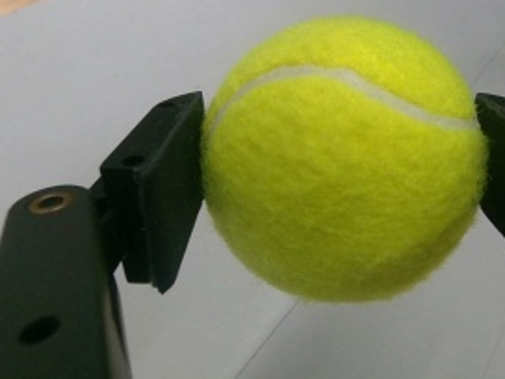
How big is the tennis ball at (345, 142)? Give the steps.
Real size ~ 6.4 cm
Opposite edges: (345, 17), (345, 300)
Size in pixels = 300 - 17 = 283 px
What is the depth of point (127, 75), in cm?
27.9
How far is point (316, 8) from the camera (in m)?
0.360
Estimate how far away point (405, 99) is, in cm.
8.3
